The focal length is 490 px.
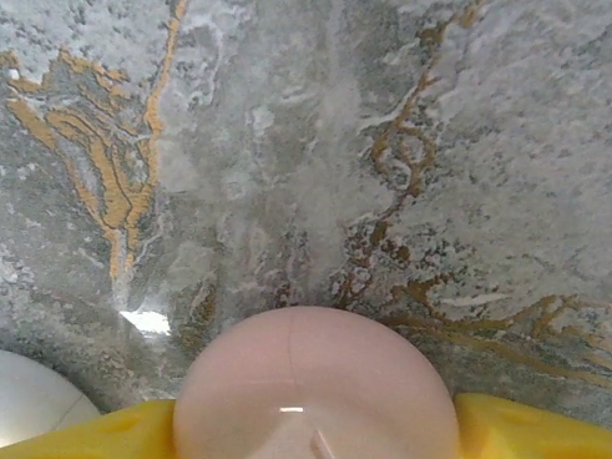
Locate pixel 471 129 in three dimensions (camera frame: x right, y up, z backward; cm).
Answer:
(2.5, 1.5, -7.2)

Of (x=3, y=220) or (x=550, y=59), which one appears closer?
(x=550, y=59)

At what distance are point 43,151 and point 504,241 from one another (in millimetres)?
79

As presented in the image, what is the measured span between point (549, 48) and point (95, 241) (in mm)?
81

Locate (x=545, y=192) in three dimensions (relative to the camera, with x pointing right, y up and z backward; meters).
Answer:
(0.037, 0.006, -0.074)

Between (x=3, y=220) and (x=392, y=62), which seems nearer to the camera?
(x=392, y=62)

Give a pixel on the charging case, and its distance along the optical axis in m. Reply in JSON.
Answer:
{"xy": [318, 372], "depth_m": 0.073}

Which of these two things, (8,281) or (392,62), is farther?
(8,281)

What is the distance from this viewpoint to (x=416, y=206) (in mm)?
78

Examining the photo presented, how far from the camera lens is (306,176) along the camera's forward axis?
79 mm

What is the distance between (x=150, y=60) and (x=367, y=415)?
2.49 inches

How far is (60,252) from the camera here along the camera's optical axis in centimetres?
9.2

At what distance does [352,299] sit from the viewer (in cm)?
8.7

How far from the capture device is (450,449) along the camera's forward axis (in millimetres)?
75

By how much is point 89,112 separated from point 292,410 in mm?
58

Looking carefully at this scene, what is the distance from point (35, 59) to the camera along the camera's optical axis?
7.8cm

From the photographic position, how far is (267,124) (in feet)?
0.252

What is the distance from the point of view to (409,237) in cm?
8.0
